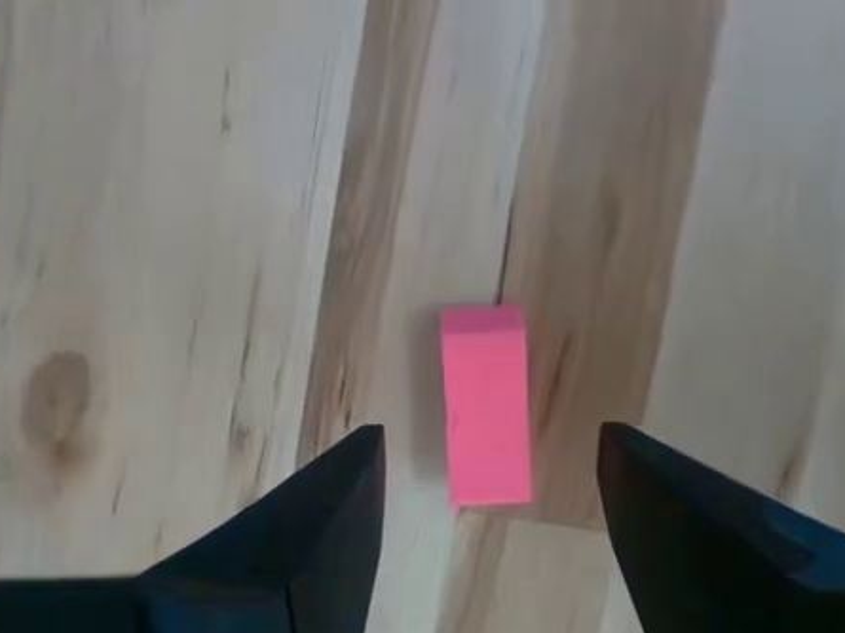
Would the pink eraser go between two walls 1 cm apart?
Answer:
nope
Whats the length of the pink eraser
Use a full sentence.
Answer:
The longest measurement of the pink eraser is around 5.0 cm.
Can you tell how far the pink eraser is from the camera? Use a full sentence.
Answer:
Looking through the camera, the pink eraser is about 15.4 cm away.
